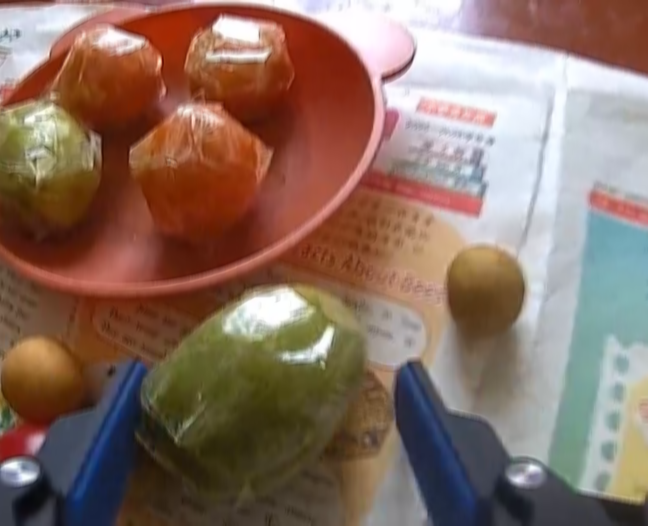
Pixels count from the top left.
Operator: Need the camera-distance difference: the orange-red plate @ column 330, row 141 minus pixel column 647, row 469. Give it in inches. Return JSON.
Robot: {"answer_in": 2.1}
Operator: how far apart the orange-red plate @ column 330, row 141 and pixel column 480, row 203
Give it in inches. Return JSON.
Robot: {"answer_in": 2.1}
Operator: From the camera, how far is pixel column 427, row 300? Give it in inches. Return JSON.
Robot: {"answer_in": 5.8}
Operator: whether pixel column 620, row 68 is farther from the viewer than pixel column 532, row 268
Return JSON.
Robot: {"answer": true}
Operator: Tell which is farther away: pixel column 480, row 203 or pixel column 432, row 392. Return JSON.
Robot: {"answer": "pixel column 480, row 203"}
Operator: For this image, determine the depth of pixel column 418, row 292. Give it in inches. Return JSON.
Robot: {"answer_in": 5.9}
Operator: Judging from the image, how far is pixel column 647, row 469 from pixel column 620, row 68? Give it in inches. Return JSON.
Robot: {"answer_in": 6.5}
